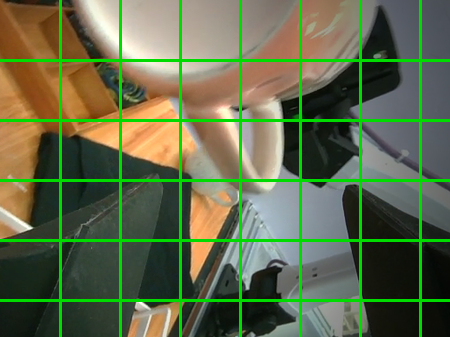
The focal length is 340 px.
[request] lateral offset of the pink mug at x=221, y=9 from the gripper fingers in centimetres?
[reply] left 0.7 centimeters
